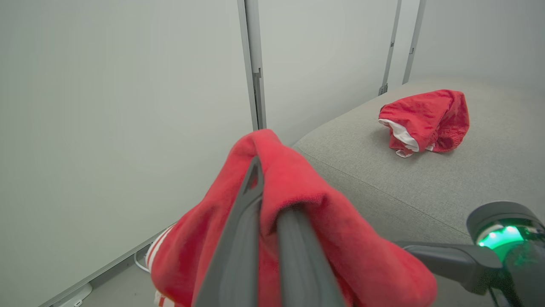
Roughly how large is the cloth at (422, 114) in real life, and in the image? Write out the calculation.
Physical span ≈ 12.7 cm
Endpoints: (418, 94), (430, 150)
Apparent span = √((430 - 418)² + (150 - 94)²) = 57 px
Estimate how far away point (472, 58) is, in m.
1.02
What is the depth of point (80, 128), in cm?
45.0
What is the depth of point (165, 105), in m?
0.56
